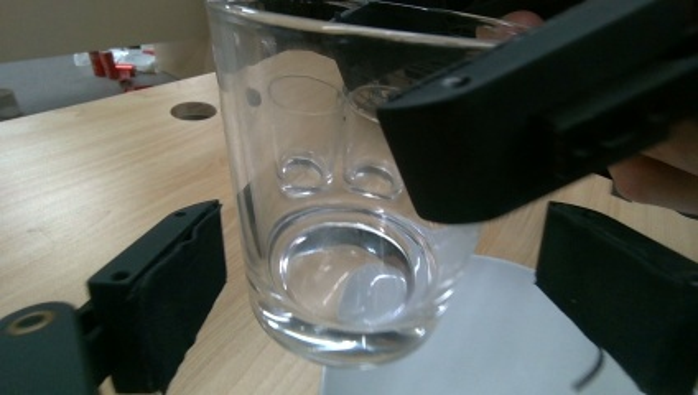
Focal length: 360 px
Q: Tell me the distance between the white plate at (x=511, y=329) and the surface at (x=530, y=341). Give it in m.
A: approx 0.013 metres
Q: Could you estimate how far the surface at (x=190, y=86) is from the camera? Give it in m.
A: Roughly 0.455 metres.
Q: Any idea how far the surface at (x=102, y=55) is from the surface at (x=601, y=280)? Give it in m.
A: Straight line: 2.449 metres.
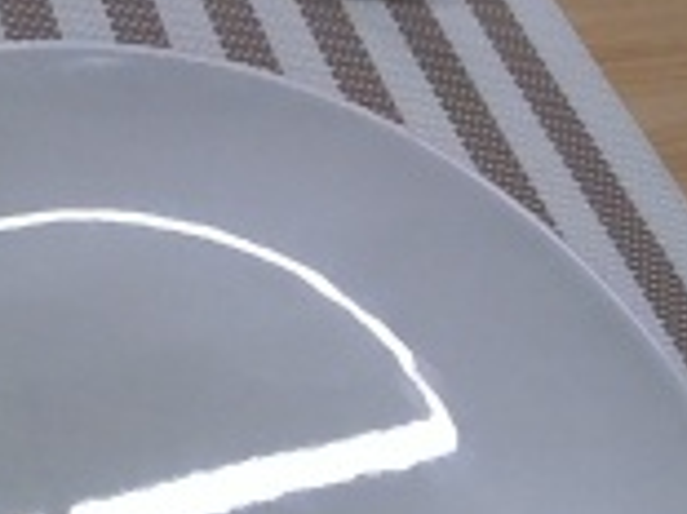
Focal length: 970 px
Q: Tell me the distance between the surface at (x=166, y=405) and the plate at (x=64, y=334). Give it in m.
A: approx 0.020 metres
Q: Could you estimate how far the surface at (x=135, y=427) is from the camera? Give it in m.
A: Roughly 0.151 metres.
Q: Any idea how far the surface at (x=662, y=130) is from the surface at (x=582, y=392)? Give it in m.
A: Straight line: 0.090 metres.
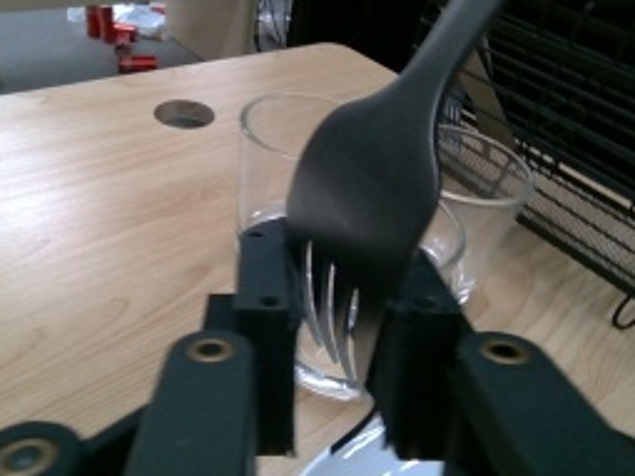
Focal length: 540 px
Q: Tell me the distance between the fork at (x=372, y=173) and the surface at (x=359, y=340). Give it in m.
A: approx 0.028 metres
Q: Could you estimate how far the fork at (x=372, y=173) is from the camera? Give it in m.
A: Roughly 0.088 metres.
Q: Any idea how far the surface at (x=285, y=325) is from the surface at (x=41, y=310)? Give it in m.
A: Straight line: 0.221 metres.
